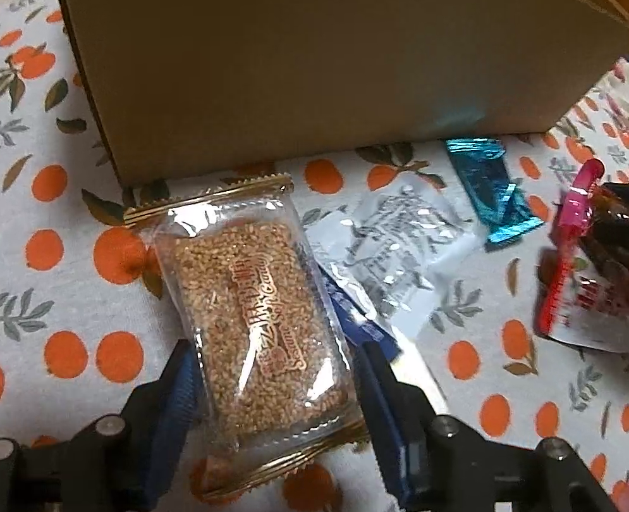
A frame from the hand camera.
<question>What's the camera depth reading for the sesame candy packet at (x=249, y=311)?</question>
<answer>116 millimeters or so.</answer>
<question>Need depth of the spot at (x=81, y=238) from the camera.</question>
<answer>152 millimeters.</answer>
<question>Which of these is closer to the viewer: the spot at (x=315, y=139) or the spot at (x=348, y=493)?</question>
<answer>The spot at (x=348, y=493) sits closer.</answer>
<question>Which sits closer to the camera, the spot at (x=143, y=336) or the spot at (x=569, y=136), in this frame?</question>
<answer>The spot at (x=143, y=336) is in front.</answer>
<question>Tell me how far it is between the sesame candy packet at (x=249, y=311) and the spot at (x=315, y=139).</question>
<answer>100 millimeters or so.</answer>
